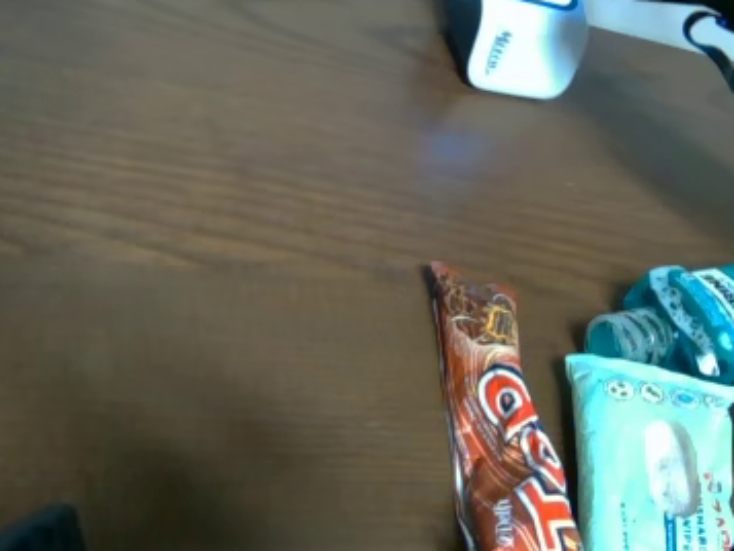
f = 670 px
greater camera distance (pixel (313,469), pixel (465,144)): Pixel (465,144).
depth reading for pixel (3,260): 29.7 centimetres.
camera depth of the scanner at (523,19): 46.2 centimetres.
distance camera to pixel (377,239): 36.9 centimetres.
